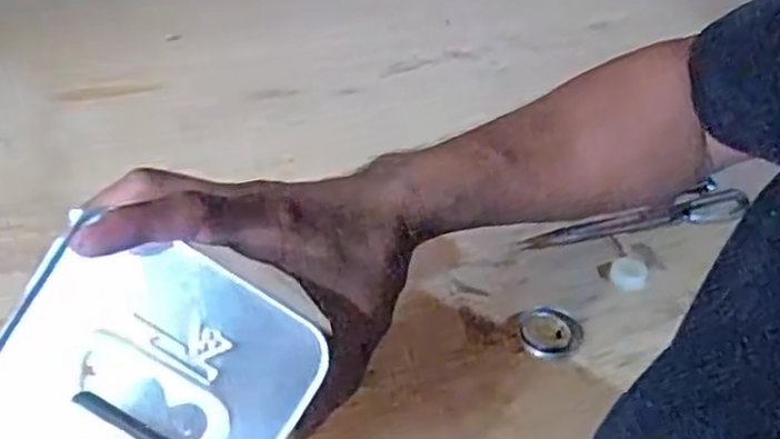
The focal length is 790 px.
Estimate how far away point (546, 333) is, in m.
0.66
